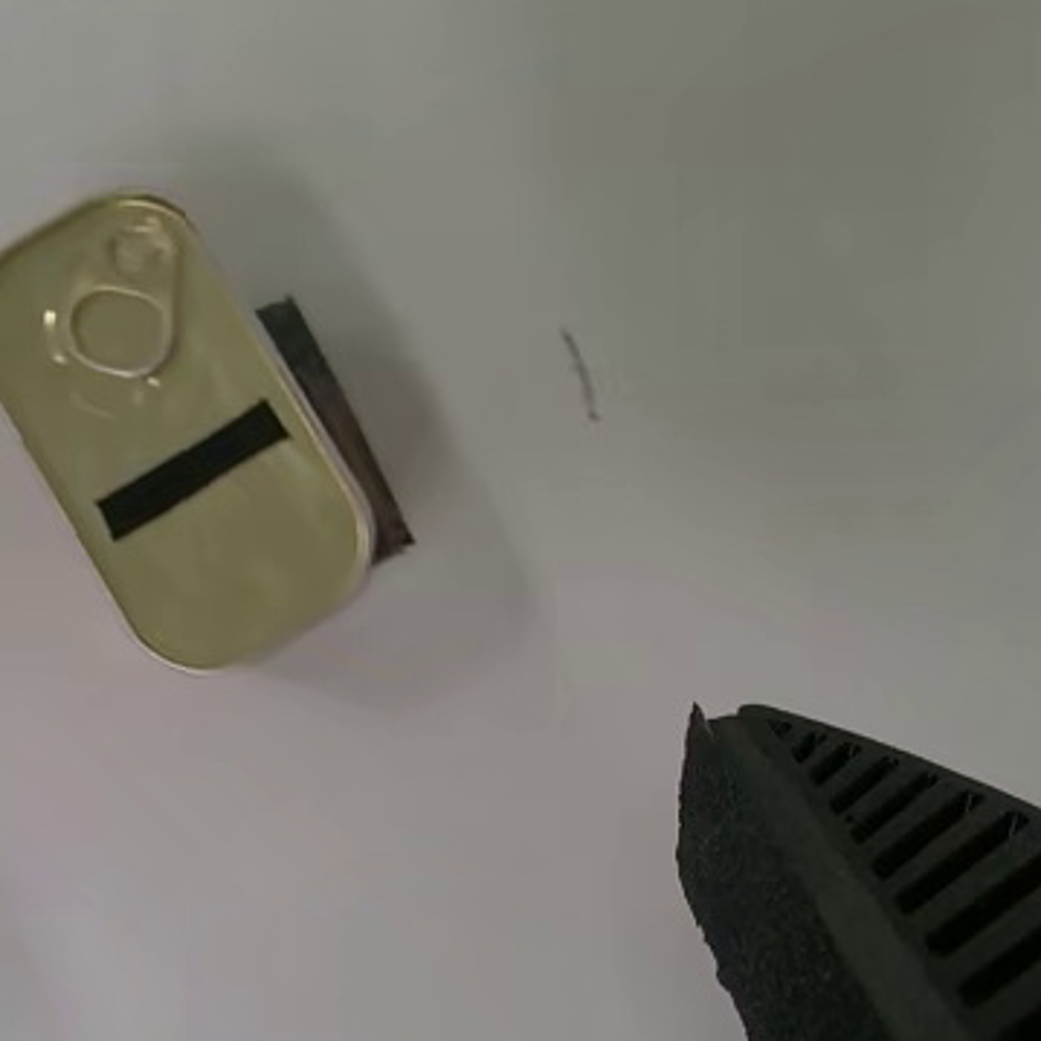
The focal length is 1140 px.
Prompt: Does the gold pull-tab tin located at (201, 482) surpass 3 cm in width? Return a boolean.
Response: true

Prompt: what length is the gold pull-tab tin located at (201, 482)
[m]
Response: 0.10 m

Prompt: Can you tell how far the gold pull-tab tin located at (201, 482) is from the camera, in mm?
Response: 240 mm

